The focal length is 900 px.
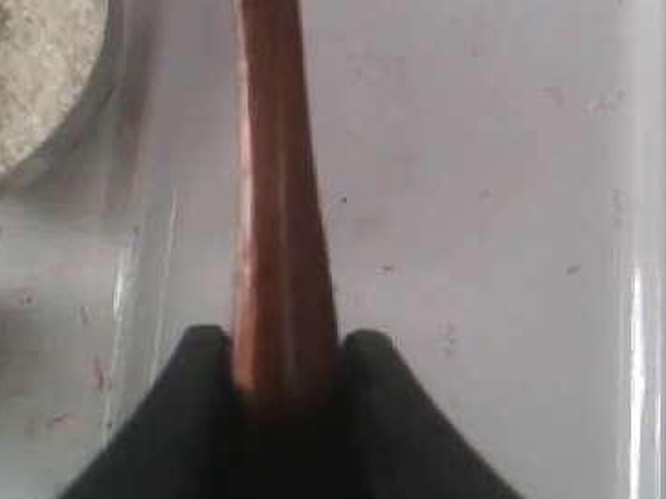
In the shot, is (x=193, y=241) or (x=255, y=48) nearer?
(x=255, y=48)

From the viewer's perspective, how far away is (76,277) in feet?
1.131

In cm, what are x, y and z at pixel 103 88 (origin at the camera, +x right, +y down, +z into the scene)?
(-8.1, -5.7, 31.5)

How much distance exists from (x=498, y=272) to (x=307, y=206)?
24.3 cm

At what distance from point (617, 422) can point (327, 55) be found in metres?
0.174

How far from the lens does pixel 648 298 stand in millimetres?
333

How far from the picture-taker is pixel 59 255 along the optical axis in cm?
34.7

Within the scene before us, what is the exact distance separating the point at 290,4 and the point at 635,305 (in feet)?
0.849

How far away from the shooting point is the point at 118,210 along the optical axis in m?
0.350

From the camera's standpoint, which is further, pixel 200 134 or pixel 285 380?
pixel 200 134

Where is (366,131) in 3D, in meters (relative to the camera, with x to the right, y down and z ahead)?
(0.013, -0.047, 0.354)

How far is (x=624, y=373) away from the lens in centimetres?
32.7

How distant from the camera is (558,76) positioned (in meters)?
0.356

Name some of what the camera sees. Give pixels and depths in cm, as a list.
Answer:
- spoon (272, 121): 10.3 cm

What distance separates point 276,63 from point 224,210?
0.248m

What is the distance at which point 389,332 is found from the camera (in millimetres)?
335

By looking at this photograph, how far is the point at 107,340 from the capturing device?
1.111ft
